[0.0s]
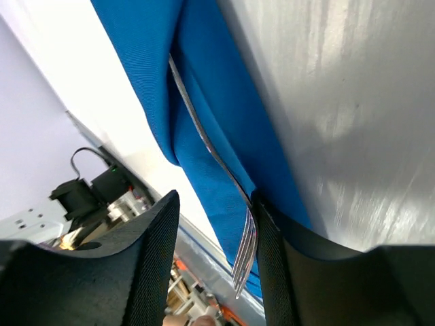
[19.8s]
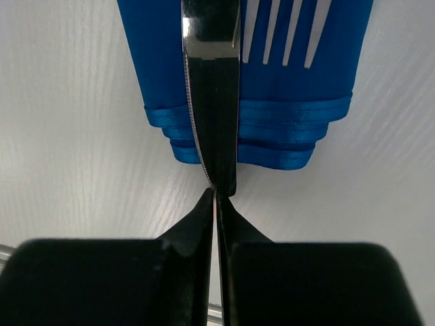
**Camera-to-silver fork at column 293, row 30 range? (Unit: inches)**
I'd say 3.2 inches.

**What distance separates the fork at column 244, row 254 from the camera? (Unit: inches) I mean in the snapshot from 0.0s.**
Its depth is about 6.2 inches.

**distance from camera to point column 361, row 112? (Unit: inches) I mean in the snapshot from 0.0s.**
Roughly 3.2 inches from the viewpoint.

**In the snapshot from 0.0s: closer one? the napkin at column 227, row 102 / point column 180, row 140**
The closer one is the napkin at column 227, row 102.

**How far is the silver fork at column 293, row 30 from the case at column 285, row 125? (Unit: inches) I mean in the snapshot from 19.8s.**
Close to 1.3 inches.

